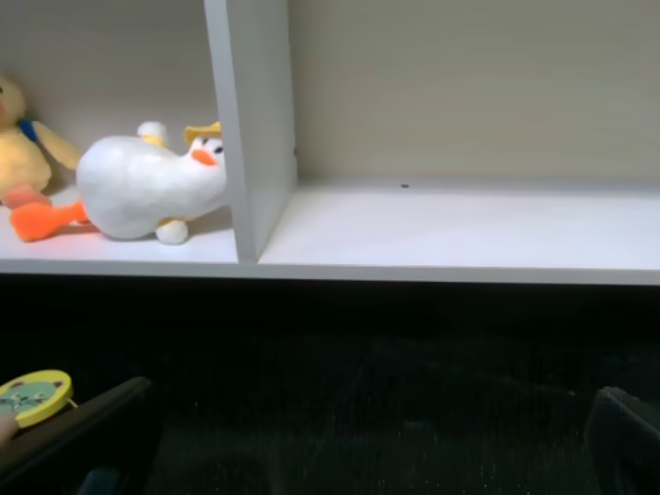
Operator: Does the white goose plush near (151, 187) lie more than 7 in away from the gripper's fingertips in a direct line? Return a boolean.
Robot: True
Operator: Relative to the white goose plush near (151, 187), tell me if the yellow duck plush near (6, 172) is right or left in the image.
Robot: left
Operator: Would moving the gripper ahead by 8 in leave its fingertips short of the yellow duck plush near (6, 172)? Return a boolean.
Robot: True
